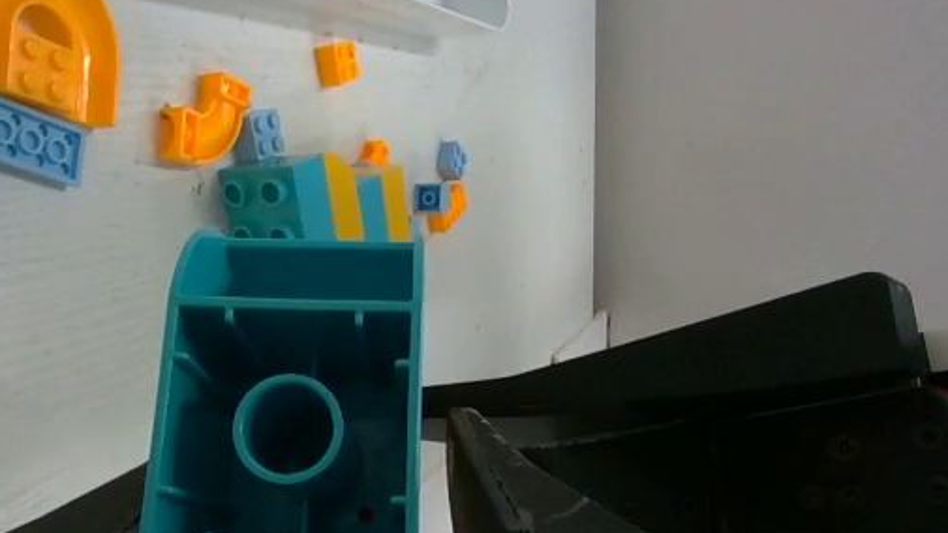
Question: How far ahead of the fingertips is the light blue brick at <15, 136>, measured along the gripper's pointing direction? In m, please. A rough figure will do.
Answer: Still 0.07 m.

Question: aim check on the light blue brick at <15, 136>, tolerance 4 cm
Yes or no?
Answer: no

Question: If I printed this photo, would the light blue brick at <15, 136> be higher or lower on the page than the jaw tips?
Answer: The light blue brick at <15, 136> is higher in the photo.

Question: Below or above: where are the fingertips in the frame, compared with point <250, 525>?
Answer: The fingertips appear above point <250, 525> in the frame.

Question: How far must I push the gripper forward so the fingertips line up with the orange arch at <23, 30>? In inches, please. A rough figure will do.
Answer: 4 in or so.

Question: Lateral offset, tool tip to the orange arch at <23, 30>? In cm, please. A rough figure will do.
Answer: Maybe 8 cm left.

